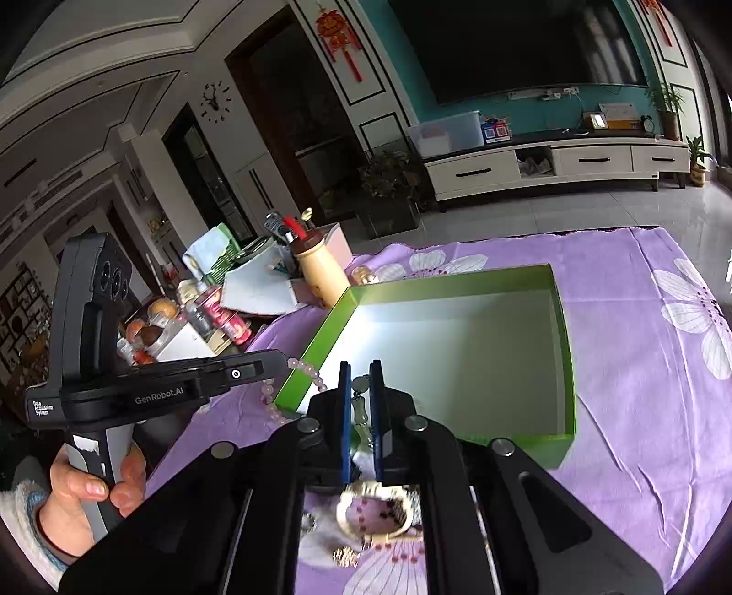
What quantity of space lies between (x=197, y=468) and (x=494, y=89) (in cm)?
211.6

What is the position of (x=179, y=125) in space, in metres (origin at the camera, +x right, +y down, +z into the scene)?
(-2.443, -2.306, 2.639)

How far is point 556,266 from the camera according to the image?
14.12 inches

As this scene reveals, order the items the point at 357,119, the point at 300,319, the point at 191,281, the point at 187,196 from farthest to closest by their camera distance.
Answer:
1. the point at 187,196
2. the point at 357,119
3. the point at 191,281
4. the point at 300,319

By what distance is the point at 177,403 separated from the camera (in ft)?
0.340

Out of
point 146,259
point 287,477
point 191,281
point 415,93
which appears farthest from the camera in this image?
point 146,259

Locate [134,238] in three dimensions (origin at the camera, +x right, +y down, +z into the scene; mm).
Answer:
(-3851, -1000, 3546)

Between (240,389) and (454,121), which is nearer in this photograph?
(240,389)

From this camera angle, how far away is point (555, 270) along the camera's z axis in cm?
35.3

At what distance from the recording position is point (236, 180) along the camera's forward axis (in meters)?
2.755

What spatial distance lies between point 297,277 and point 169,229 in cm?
387.4

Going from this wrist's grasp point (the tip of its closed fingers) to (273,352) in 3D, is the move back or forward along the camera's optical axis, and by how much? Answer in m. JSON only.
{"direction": "forward", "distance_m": 0.050}

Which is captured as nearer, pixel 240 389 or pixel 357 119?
pixel 240 389

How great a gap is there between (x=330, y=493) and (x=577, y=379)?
275 millimetres

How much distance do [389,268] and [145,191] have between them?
420.8 cm

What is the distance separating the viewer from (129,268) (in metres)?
0.165

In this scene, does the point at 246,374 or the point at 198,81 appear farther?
the point at 198,81

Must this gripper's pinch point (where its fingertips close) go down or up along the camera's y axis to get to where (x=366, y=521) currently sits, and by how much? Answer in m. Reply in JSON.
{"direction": "down", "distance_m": 0.167}

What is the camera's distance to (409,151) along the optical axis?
1911mm

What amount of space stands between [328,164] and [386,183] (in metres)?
1.700

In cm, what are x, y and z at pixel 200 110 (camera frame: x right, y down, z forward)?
(-182.8, -211.6, 227.7)

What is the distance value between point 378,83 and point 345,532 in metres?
2.294

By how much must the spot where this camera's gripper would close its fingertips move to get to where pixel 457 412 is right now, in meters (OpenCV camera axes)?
(0.096, 0.079, 0.128)

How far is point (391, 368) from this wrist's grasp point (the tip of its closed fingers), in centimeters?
22.6

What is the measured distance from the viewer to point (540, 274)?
10.86 inches

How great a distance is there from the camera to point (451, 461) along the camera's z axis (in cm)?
6.5

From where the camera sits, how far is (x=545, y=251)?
0.397m
